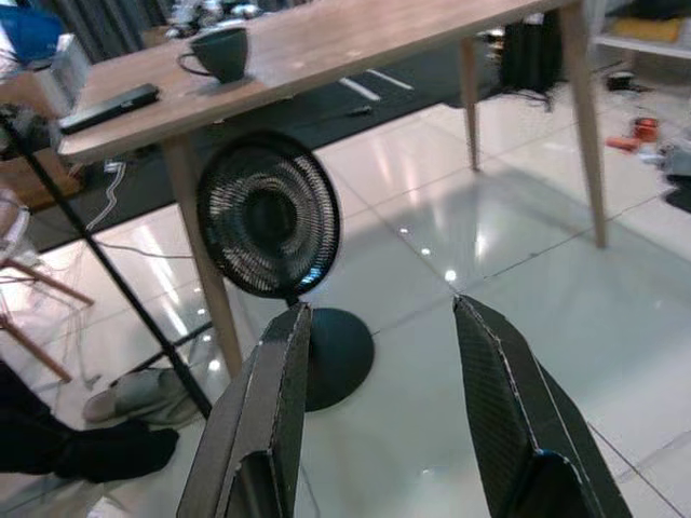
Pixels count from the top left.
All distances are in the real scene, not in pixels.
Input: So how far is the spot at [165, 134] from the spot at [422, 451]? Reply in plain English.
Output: I'd say 0.725 meters.
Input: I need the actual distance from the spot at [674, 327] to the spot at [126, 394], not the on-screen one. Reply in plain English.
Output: approx 1.252 meters
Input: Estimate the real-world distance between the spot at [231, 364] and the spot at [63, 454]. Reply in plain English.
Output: They're about 0.399 meters apart.
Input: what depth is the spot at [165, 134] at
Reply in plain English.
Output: 0.600 meters.
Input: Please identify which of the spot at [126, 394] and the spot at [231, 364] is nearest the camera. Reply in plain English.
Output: The spot at [231, 364], by the look of it.
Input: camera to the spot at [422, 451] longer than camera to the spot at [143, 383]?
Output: No.
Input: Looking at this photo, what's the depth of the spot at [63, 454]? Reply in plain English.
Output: Depth: 0.890 meters.
